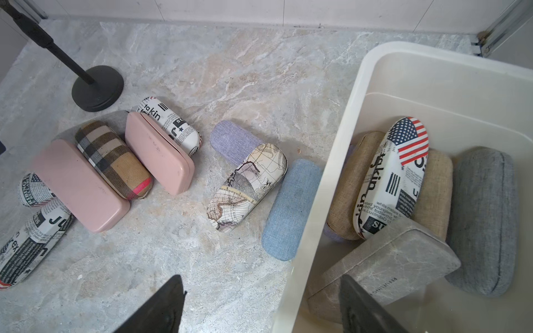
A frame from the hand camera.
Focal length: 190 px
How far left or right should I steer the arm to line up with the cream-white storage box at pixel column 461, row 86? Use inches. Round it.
Right: 9 inches.
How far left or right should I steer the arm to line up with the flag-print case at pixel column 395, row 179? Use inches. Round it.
Right: 6 inches.
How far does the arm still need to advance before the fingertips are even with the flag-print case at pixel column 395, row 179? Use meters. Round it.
0.13 meters.
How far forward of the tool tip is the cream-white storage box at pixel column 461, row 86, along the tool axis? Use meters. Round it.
0.16 meters.
